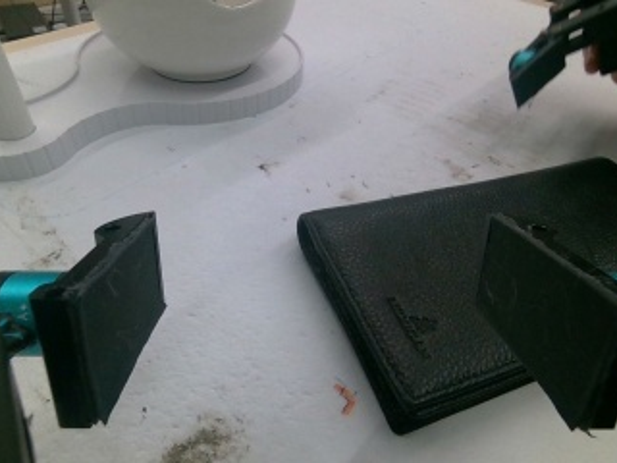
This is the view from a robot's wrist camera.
- farther from camera (the spot at pixel (14, 342) vs the spot at pixel (346, 272)): spot at pixel (346, 272)
- farther from camera (the spot at pixel (164, 398) vs the spot at pixel (375, 288)): spot at pixel (375, 288)
- camera depth of the spot at pixel (548, 436) (inches): 5.8
- direct distance the spot at pixel (375, 288)–the spot at pixel (346, 272) (inches): 0.5
- the spot at pixel (463, 435) / the spot at pixel (201, 425) distance (inches): 3.5
- the spot at pixel (463, 435) depth (inches): 5.7
- the spot at pixel (548, 436) distance from the spot at pixel (164, 398) (inches): 5.2
